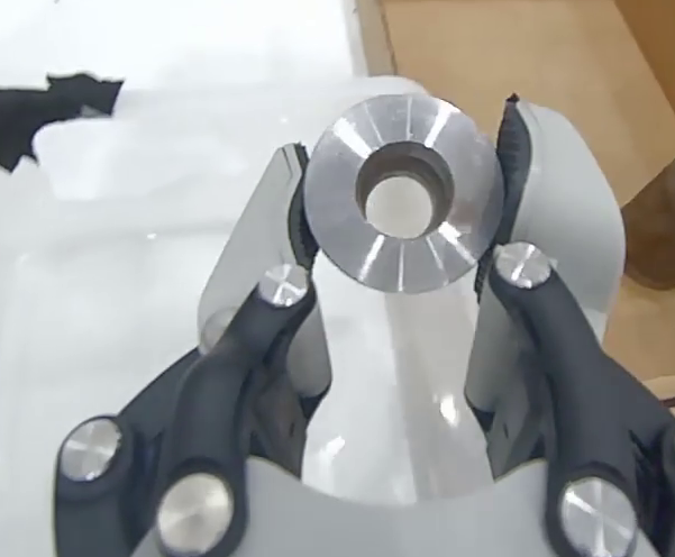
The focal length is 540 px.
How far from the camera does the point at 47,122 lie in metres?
0.199

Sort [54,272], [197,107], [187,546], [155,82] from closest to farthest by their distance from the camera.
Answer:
[187,546] → [197,107] → [54,272] → [155,82]

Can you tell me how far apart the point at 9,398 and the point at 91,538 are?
8.45 inches

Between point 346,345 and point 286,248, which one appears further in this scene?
point 346,345

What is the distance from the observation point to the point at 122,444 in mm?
81

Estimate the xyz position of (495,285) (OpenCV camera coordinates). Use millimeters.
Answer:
(25, 2, 87)

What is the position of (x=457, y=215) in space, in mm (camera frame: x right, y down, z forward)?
(23, -12, 105)

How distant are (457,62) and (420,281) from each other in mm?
265

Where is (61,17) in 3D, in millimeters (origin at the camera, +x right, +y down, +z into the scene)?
(-175, -160, 331)

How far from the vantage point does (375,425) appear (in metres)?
0.259

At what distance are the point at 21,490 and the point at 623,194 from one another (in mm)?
321

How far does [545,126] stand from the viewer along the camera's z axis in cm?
10.2

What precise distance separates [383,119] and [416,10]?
278 mm

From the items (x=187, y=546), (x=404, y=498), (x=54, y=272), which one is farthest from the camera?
(x=54, y=272)

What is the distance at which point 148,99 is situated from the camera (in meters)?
0.197

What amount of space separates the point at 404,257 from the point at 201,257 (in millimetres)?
192

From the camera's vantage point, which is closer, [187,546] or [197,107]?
[187,546]

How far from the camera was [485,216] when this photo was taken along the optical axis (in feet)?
0.344

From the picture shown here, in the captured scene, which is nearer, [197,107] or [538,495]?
[538,495]

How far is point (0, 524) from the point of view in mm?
245

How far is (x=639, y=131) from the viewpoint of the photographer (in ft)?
1.022

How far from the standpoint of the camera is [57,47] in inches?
12.74

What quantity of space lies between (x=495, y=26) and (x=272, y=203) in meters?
0.302
